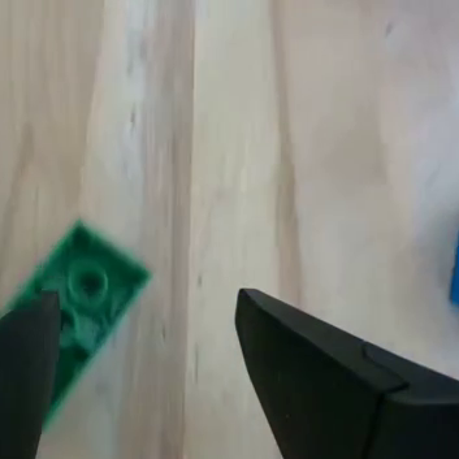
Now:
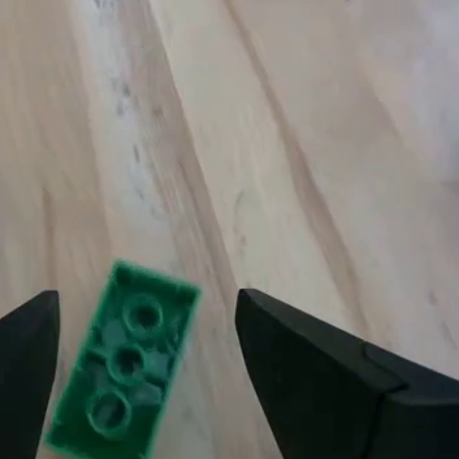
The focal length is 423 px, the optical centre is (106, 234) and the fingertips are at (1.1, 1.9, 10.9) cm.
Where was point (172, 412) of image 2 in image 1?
[86, 384]
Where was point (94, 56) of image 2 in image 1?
[121, 3]
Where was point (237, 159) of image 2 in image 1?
[230, 157]
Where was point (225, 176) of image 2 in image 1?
[213, 170]
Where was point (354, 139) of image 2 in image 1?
[345, 174]
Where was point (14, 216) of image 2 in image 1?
out of view
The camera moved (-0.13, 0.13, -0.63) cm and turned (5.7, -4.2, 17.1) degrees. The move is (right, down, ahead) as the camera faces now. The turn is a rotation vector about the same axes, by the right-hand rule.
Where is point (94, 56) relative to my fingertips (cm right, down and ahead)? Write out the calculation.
Match in image 1: (121, 3)
Lens distortion: small
Corrected for the turn = (121, 3) rotated by (-5.7, 4.2, -17.1) degrees = (91, 56)
Parallax in x = 91 - 94 = -3 px, too small to triangulate
Depth by eye: about 22.8 cm
Right of the camera = (x - centre x) * depth / focal length = (94 - 106) * 22.8 / 423 = -0.6 cm
Down from the camera = (y - centre y) * depth / focal length = (56 - 234) * 22.8 / 423 = -9.6 cm
Offset = (right, down, depth) - fingertips = (-0.6, -9.6, 22.8) - (1.1, 1.9, 10.9) = (-1.7, -11.5, 11.9) cm
Would the fingertips close on that exact spot? no
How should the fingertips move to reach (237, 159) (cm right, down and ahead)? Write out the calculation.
Match in image 1: (230, 157)
Lens distortion: small
Corrected for the turn = (230, 157) rotated by (-5.7, 4.2, -17.1) degrees = (239, 160)
Parallax in x = 239 - 237 = 2 px, too small to triangulate
Depth by eye: about 19.3 cm
Right of the camera = (x - centre x) * depth / focal length = (237 - 106) * 19.3 / 423 = 6.0 cm
Down from the camera = (y - centre y) * depth / focal length = (159 - 234) * 19.3 / 423 = -3.4 cm
Offset = (right, down, depth) - fingertips = (6.0, -3.4, 19.3) - (1.1, 1.9, 10.9) = (4.9, -5.3, 8.4) cm
Would the fingertips close on that exact spot? no
